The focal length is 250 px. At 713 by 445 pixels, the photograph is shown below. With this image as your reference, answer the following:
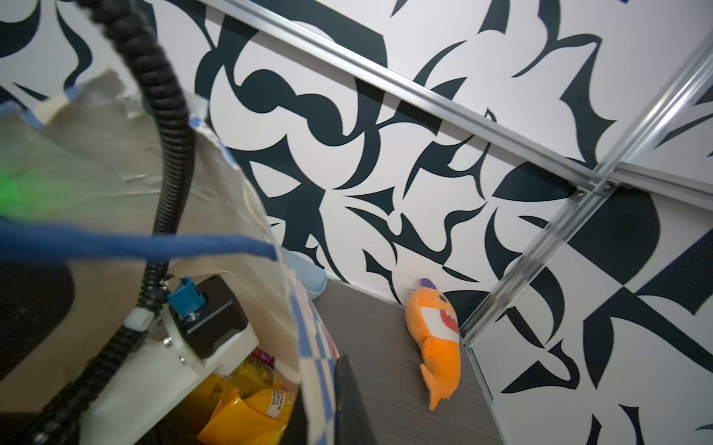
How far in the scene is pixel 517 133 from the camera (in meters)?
0.478

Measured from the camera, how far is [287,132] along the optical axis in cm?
51.2

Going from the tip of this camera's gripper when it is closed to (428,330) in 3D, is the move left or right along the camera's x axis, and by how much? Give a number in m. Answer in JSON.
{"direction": "right", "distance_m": 0.167}

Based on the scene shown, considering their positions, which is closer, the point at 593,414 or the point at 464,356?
the point at 593,414

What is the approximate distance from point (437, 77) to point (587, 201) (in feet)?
1.252

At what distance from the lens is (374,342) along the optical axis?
493 mm

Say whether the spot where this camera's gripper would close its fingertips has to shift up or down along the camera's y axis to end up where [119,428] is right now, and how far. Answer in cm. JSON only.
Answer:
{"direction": "down", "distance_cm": 4.5}

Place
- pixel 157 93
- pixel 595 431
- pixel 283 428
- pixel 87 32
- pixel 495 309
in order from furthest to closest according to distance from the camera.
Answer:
pixel 495 309 → pixel 87 32 → pixel 595 431 → pixel 283 428 → pixel 157 93

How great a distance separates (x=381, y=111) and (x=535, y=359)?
1.837 ft

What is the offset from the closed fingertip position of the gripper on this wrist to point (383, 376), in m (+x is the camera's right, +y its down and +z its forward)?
(0.069, 0.198, 0.341)

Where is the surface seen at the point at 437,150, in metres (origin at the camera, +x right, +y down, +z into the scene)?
(0.191, -0.142, 0.505)

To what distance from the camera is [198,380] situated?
13.5cm

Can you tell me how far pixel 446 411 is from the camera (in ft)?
1.415

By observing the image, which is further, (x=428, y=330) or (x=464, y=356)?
(x=464, y=356)

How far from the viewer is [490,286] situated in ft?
2.069

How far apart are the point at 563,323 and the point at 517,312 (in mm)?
102

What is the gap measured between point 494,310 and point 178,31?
0.876 meters

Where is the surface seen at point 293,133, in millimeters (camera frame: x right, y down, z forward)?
(-102, -176, 513)

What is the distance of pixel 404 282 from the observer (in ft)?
2.093

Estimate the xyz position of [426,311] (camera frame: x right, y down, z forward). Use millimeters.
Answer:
(172, 167, 512)

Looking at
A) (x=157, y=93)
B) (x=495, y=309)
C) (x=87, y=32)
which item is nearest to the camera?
(x=157, y=93)

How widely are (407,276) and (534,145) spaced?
36.5 centimetres

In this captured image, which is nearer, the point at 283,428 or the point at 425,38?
the point at 283,428

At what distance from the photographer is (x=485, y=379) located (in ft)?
1.946

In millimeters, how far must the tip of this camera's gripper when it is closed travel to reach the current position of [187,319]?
94

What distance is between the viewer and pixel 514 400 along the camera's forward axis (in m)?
0.514

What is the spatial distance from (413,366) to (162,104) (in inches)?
21.09
